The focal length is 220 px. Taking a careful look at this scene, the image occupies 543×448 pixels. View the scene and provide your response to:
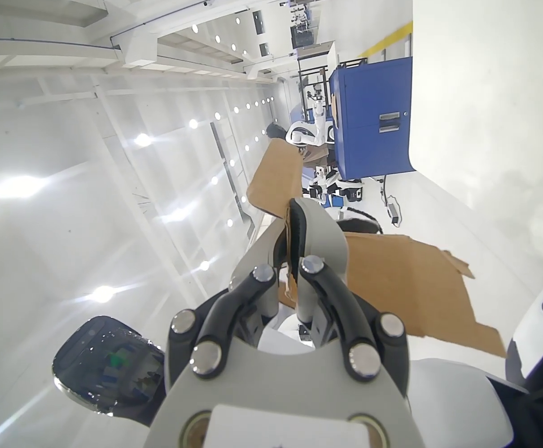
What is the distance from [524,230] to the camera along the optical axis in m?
0.281

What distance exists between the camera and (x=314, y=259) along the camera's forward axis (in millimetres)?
89

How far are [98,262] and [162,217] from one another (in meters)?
1.321

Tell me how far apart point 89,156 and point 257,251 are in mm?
4457

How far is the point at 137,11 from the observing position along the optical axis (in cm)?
328.9

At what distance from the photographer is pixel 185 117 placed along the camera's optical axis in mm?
5156

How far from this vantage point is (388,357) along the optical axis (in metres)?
0.062

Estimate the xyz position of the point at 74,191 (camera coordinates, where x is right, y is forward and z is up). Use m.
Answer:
(-2.899, 3.153, 0.477)

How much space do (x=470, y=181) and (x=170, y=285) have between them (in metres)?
4.839

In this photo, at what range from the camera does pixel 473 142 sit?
362mm

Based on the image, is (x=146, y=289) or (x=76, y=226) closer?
(x=76, y=226)

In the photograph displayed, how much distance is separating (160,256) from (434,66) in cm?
465.0

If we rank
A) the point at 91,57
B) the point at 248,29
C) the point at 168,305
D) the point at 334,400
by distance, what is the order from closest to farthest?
the point at 334,400 → the point at 91,57 → the point at 168,305 → the point at 248,29

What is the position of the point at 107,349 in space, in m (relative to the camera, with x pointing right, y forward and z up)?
(-0.332, 0.442, -0.257)

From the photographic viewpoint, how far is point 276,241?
10.6cm

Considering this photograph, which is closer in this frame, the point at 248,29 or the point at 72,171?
the point at 72,171

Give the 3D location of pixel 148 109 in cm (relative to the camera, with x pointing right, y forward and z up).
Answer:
(-246.1, 427.9, 229.6)

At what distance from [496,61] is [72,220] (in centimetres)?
430.1

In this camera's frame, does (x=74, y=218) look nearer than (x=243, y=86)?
Yes

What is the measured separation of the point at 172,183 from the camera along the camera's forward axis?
4.635m

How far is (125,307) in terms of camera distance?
363.4 cm

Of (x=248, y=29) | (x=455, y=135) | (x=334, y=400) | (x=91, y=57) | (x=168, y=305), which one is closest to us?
(x=334, y=400)

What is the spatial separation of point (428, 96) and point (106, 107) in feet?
15.513
